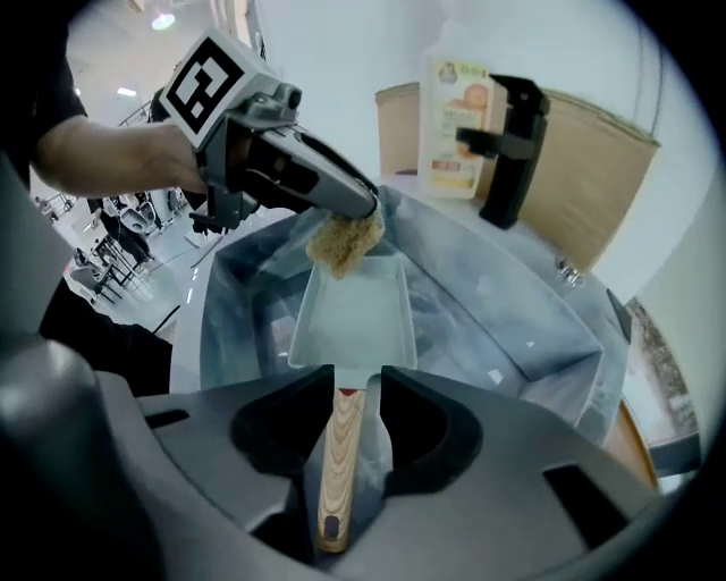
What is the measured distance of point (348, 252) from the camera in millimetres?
167

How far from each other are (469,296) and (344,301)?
207 millimetres

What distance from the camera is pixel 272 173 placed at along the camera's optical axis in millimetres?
103

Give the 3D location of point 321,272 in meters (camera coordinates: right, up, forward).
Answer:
(-0.076, 0.026, 0.325)

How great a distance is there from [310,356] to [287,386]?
0.19 metres

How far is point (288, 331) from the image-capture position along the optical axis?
0.27 meters

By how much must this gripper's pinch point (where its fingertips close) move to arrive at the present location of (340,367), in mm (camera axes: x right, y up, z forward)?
(-21, -60, 120)

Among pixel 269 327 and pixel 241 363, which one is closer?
pixel 241 363

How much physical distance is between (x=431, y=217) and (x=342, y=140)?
707 mm

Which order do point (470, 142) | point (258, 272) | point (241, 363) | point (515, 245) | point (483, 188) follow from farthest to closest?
point (258, 272) → point (483, 188) → point (241, 363) → point (515, 245) → point (470, 142)

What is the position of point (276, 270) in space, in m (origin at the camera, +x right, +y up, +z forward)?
(-0.172, 0.032, 0.324)

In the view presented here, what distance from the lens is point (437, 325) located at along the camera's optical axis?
25.6cm

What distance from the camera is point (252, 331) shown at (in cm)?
26.5

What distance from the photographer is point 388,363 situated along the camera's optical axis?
224 millimetres

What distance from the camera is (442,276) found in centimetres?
28.2

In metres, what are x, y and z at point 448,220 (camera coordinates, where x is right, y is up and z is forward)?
(0.123, 0.093, 0.217)

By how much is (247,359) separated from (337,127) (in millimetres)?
899

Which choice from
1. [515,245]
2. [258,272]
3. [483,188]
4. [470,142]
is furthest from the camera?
[258,272]

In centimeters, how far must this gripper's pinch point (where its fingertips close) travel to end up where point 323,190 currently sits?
12.6

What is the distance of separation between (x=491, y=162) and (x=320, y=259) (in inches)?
12.04

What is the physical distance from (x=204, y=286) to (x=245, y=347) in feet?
0.35

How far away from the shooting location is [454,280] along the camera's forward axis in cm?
26.0

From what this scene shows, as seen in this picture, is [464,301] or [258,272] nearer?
[464,301]

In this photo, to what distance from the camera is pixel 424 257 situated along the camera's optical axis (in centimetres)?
30.5

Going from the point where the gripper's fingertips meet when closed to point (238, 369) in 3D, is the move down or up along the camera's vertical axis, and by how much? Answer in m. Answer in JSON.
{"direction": "down", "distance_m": 0.053}

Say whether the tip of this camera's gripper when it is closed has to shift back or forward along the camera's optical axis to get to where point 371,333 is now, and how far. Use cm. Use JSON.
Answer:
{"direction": "forward", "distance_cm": 14.9}

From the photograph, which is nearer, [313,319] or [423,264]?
[313,319]
